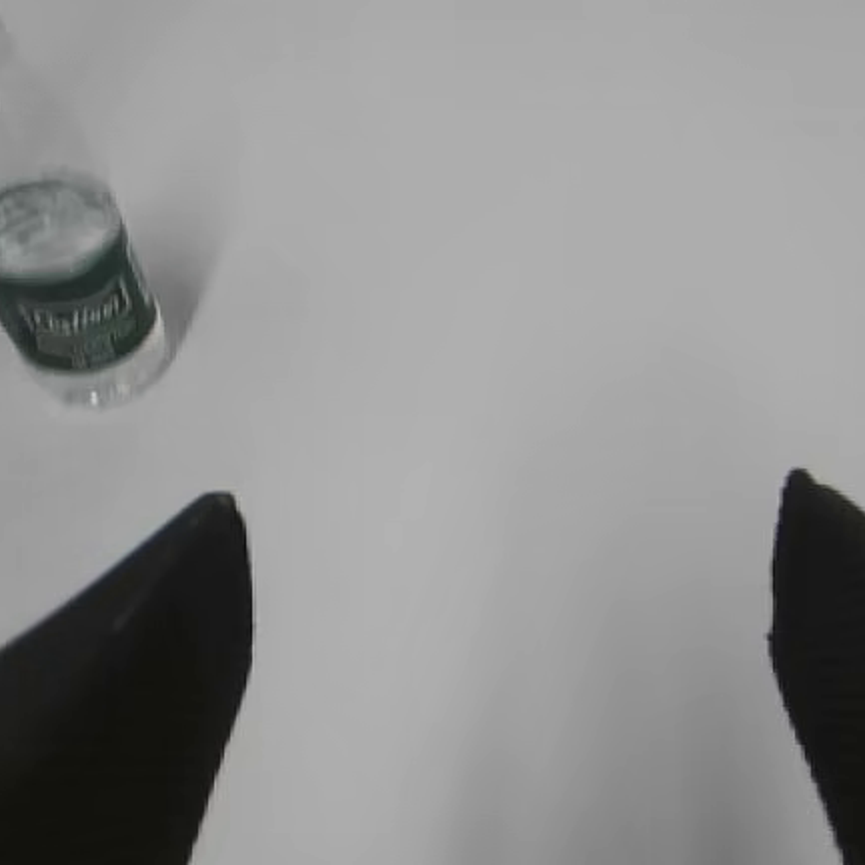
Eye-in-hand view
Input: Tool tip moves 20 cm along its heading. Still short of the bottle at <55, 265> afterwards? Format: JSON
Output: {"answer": true}
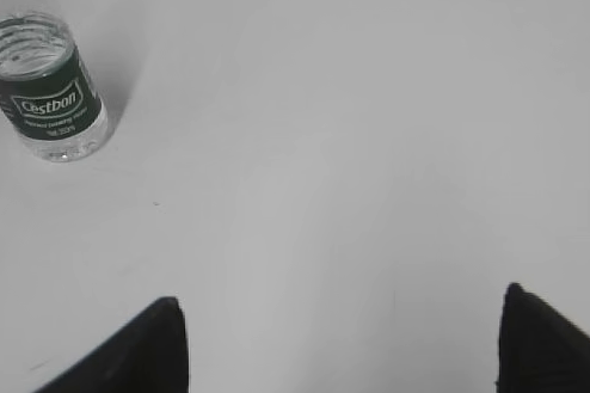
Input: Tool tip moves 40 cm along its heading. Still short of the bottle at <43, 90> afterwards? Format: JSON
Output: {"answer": false}
